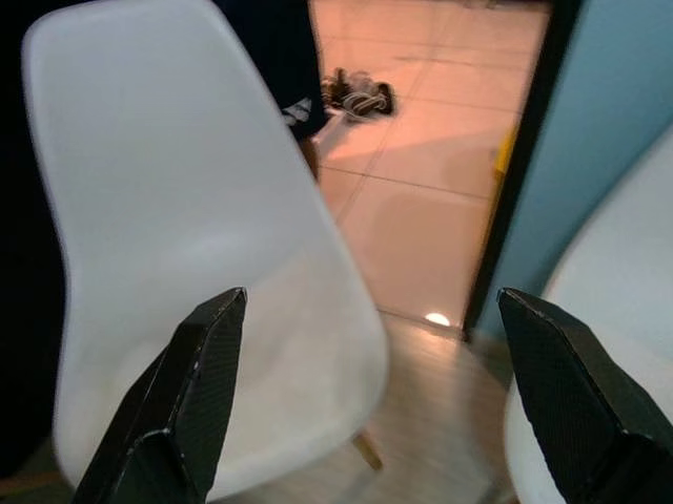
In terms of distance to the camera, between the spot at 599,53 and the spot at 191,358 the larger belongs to the spot at 599,53.
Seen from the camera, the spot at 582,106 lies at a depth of 54.2 cm.
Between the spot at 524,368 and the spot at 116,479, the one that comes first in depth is the spot at 116,479.
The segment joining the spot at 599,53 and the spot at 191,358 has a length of 59.0 cm.
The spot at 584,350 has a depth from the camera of 8.2 cm.
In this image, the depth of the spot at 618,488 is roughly 7.1 cm.
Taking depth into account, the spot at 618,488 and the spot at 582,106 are 58.4 cm apart.
